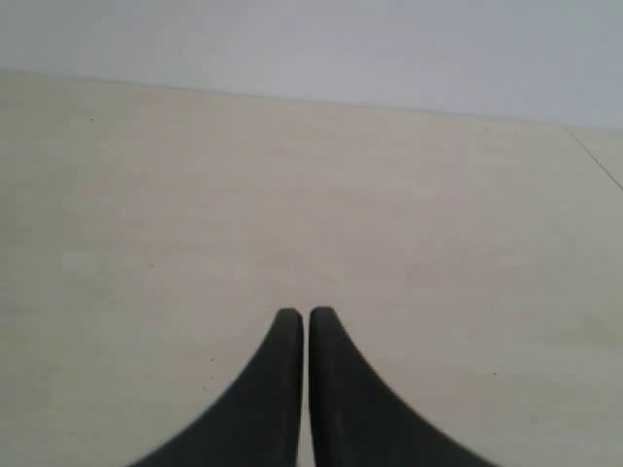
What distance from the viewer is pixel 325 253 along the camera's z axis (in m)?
0.401

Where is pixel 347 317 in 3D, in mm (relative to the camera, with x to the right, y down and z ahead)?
(27, 75, 347)

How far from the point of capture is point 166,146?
0.523m

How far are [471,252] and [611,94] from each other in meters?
0.385

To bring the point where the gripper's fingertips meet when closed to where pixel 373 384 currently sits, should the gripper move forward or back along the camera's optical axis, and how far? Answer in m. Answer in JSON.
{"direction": "back", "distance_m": 0.038}

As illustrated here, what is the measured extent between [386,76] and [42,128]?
16.31 inches

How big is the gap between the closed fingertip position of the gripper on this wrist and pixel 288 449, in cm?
5.7

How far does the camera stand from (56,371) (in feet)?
0.955

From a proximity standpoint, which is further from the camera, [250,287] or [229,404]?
[250,287]

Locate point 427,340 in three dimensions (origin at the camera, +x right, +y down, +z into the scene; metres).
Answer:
(0.082, 0.088, 0.337)

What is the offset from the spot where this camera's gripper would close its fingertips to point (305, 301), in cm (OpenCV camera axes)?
(-0.3, 3.3, 23.6)

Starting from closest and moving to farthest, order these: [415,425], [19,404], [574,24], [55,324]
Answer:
1. [415,425]
2. [19,404]
3. [55,324]
4. [574,24]

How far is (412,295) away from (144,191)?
0.261 m

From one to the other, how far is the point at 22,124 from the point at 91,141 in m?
0.087

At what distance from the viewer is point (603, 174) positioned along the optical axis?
0.563m

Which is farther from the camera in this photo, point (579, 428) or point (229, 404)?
point (579, 428)

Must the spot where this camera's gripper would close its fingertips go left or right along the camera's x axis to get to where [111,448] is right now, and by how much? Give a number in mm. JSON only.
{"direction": "left", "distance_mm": 105}

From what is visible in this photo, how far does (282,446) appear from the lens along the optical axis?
0.063 meters

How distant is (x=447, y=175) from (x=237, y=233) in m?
0.249

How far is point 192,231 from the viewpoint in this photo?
40.9 centimetres

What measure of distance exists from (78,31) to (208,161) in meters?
0.270

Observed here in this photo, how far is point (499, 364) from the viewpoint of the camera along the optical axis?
32.6cm

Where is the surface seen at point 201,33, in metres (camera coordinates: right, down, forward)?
(-0.135, -0.225, 0.601)

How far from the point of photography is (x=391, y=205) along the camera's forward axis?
468mm

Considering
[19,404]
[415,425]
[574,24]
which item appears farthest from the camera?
[574,24]

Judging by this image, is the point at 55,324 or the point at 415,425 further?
the point at 55,324

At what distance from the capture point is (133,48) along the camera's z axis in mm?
614
